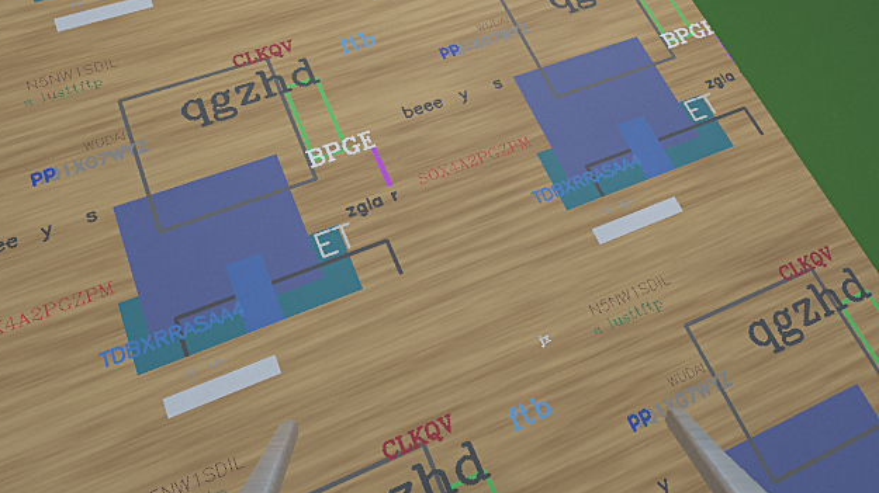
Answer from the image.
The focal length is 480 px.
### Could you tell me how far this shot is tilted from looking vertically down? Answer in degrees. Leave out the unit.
22

